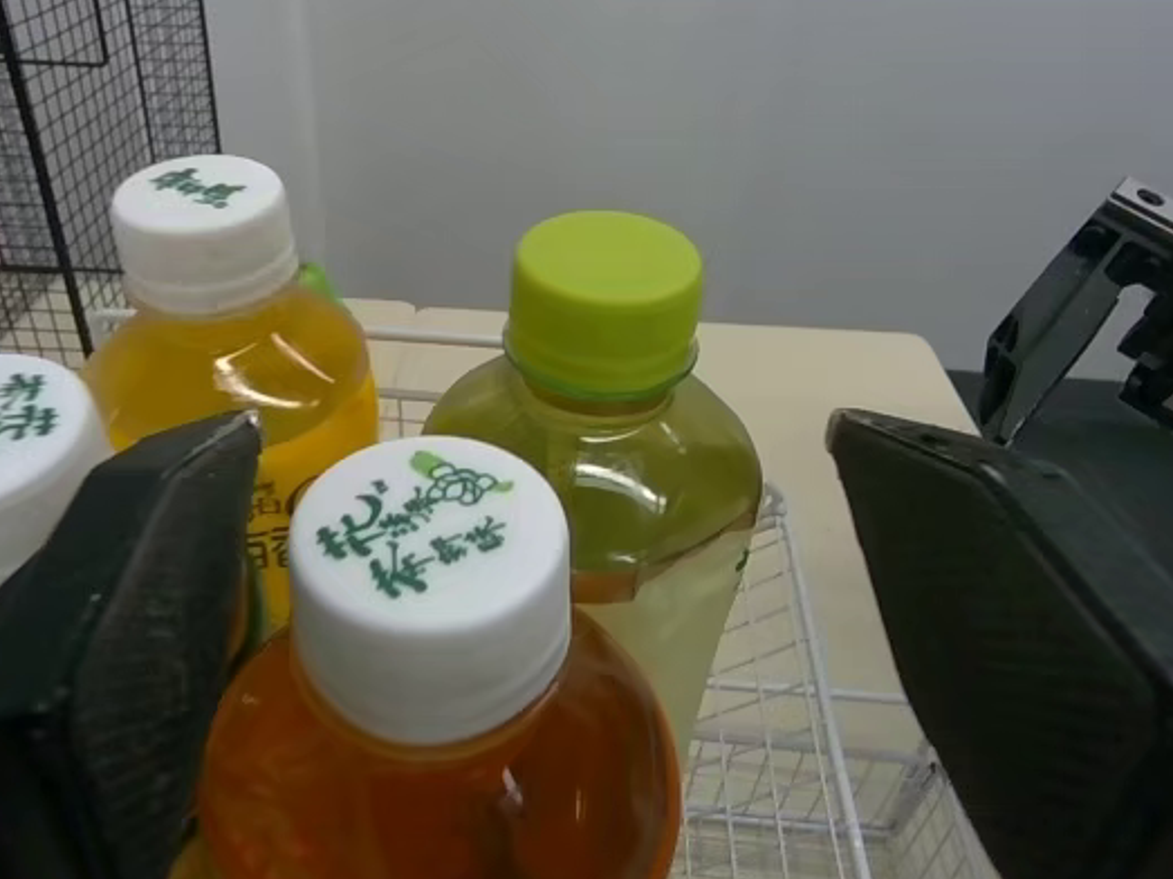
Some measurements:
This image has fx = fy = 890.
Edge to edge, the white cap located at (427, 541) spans 0.03 m.
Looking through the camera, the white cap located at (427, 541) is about 0.09 m away.
